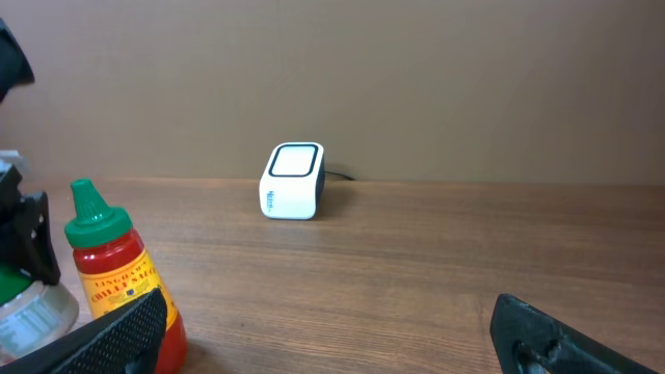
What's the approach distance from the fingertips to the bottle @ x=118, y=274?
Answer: 11.9 cm.
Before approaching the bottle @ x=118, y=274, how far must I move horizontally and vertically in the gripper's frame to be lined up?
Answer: Left 15.2 cm, then down 8.7 cm.
